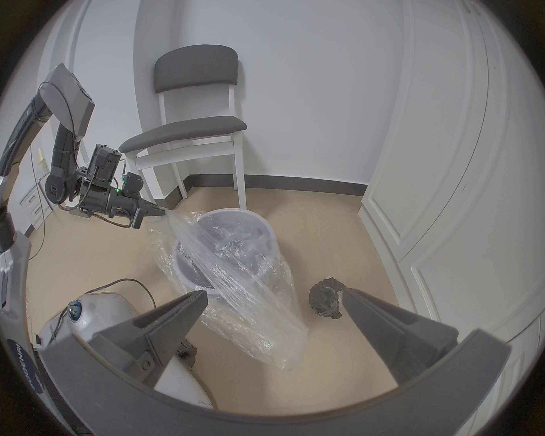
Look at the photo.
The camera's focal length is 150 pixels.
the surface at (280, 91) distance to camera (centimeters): 57.4
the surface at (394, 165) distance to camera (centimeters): 46.8
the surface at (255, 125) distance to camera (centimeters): 69.1
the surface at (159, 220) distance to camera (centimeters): 29.6
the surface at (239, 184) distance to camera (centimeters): 48.9
